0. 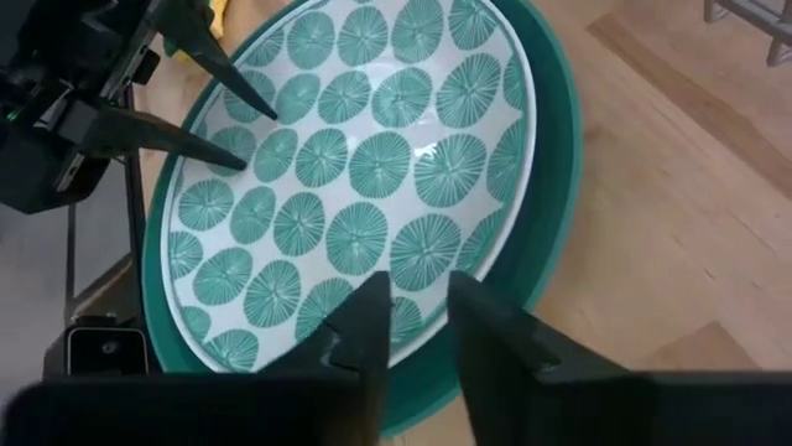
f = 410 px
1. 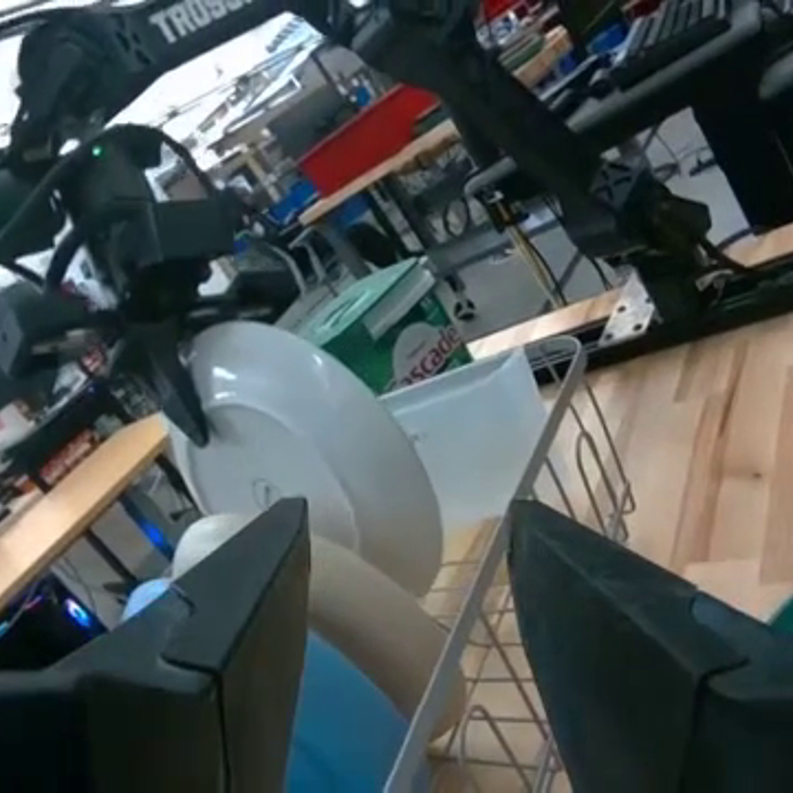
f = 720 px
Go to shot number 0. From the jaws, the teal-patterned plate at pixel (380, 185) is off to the left as seen in the photo.
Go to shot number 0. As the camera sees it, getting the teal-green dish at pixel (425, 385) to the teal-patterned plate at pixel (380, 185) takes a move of 1.8 cm to the left, 7.6 cm up and 6.1 cm forward.
